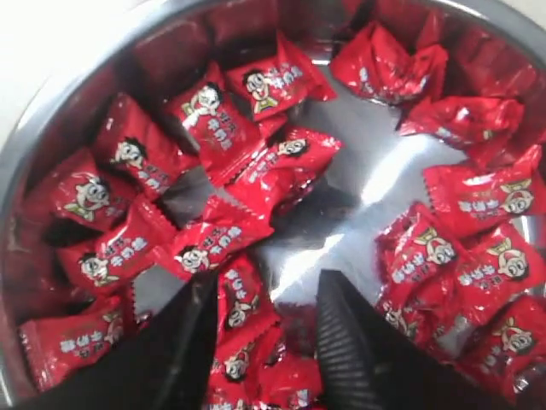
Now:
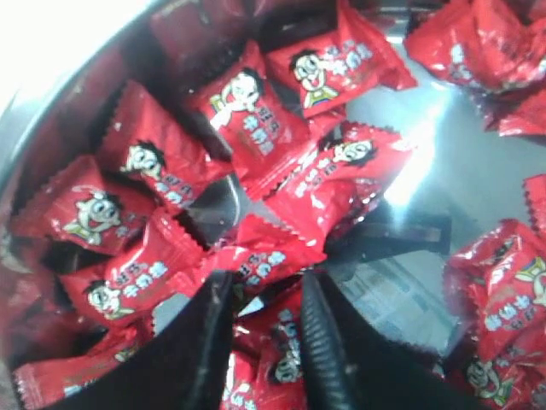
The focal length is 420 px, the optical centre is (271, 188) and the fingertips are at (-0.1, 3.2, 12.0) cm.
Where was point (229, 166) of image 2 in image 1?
[197, 159]
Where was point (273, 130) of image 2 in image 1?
[231, 130]
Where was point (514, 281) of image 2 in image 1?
[413, 244]
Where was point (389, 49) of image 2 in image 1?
[315, 71]
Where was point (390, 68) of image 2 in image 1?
[316, 84]
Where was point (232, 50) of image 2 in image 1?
[198, 69]
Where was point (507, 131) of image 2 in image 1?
[405, 132]
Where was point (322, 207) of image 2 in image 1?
[268, 189]
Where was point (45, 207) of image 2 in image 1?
[51, 189]
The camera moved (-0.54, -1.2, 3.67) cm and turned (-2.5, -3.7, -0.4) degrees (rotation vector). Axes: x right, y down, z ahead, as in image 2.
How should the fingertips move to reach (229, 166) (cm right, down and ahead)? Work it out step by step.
In image 1: (197, 159)
Lens distortion: small
With the camera's turn undone = (197, 159) rotated by (2.5, 3.7, 0.4) degrees = (225, 140)
Shift in y = 140 - 166 = -26 px
Pixels from centre = 140 - 188 = -48 px
Depth = (focal length * move down - pixels from centre * move ahead) / shift = (420 * (-1.2) - (-48) * 3.67) / (-26) = (-504 - (-176.16)) / (-26) = -327.84 / (-26) = 12.6 cm
Right of the camera = (x - centre x) * depth / focal length = (229 - 271) * 12.6 / 420 = -1.3 cm
Down from the camera = (y - centre y) * depth / focal length = (166 - 188) * 12.6 / 420 = -0.7 cm
From the fingertips = (right, down, depth) - fingertips = (-1.3, -0.7, 12.6) - (-0.1, 3.2, 12.0) = (-1.2, -3.9, 0.6) cm
Between the fingers? no
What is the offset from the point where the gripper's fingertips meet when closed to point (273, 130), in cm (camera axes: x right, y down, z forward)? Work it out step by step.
In image 1: (231, 130)
Lens distortion: small
With the camera's turn undone = (231, 130) rotated by (2.5, 3.7, 0.4) degrees = (259, 111)
Shift in y = 111 - 130 = -19 px
Pixels from centre = 111 - 188 = -77 px
Depth = (focal length * move down - pixels from centre * move ahead) / shift = (420 * (-1.2) - (-77) * 3.67) / (-19) = (-504 - (-282.59)) / (-19) = -221.41 / (-19) = 11.7 cm
Right of the camera = (x - centre x) * depth / focal length = (273 - 271) * 11.7 / 420 = 0.1 cm
Down from the camera = (y - centre y) * depth / focal length = (130 - 188) * 11.7 / 420 = -1.6 cm
From the fingertips = (right, down, depth) - fingertips = (0.1, -1.6, 11.7) - (-0.1, 3.2, 12.0) = (0.2, -4.8, -0.3) cm
Between the fingers? no
